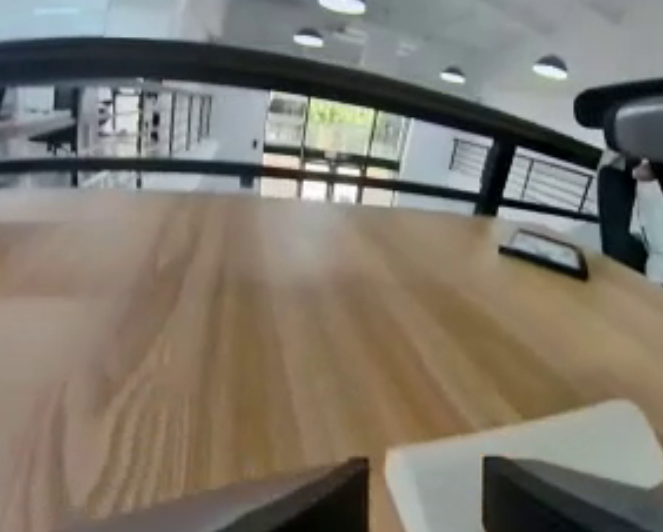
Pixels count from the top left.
* **depth of the dark railing seen at <259, 83>:** 67.5 cm
* **further back: the surface at <598, 29> or the surface at <659, 220>:** the surface at <598, 29>
* **the surface at <584, 427> distance to camera:** 15.1 cm
* **range to the surface at <215, 366>:** 23.5 cm
* **foreground pick, the surface at <520, 321> vs the surface at <471, 1>:** the surface at <520, 321>
* **the surface at <400, 307> z distance from camera:** 33.2 cm
* **the dark railing seen at <259, 83> ↔ the surface at <471, 1> distance:** 562.1 cm
